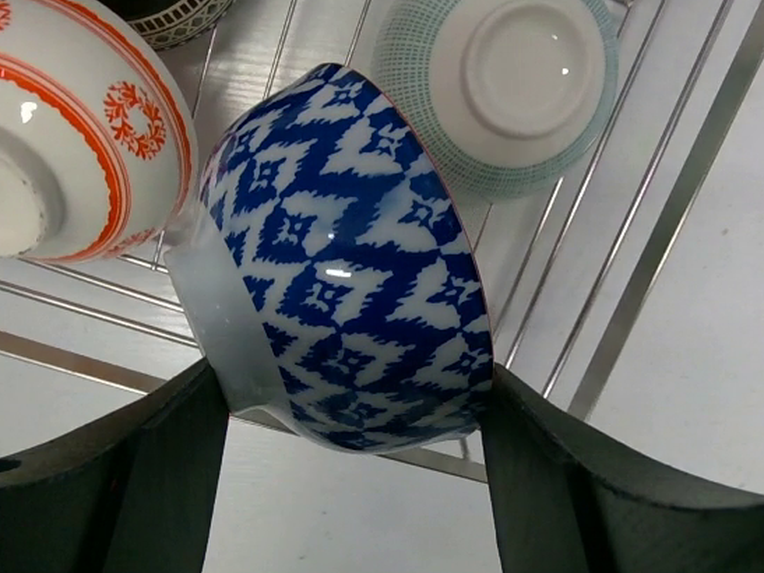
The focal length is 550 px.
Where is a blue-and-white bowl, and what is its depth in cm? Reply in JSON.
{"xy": [333, 215], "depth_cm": 11.4}
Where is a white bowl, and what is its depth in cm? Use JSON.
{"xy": [69, 143], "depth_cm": 18.3}
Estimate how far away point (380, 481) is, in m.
0.345
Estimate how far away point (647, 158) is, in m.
0.301
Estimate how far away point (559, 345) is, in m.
0.329
